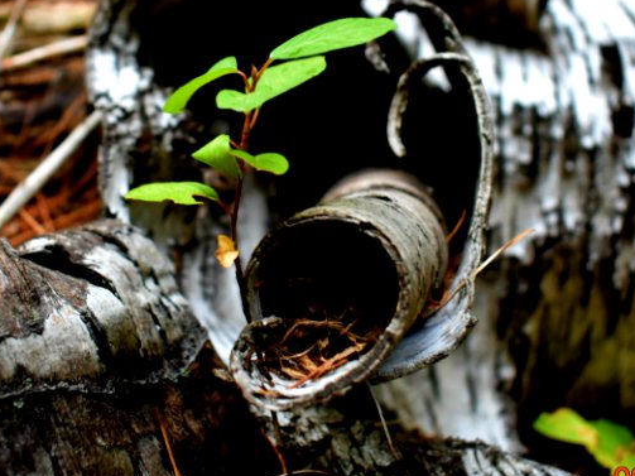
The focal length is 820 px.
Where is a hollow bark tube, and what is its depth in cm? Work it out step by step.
Location: (338, 289)
Endpoints: (250, 398), (422, 186)
Apparent size = √((422 − 250)² + (398 − 186)²) = 273 px
Real size ≈ 8.6 cm
Depth = focal length × real size / apparent size = 820 × 8.6 / 273 = 25.8 cm
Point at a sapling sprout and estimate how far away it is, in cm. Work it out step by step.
Location: (249, 106)
Endpoints: (183, 202), (347, 18)
Apparent size = √((347 − 183)² + (202 − 18)²) = 246 px
Real size ≈ 7.9 cm
Depth = focal length × real size / apparent size = 820 × 7.9 / 246 = 26.3 cm
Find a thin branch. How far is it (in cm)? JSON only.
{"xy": [23, 193], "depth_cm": 37.7}
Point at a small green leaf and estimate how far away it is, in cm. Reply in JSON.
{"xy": [621, 446], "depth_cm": 34.3}
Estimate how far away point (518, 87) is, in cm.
36.0
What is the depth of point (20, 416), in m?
0.25
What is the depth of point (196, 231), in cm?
33.7
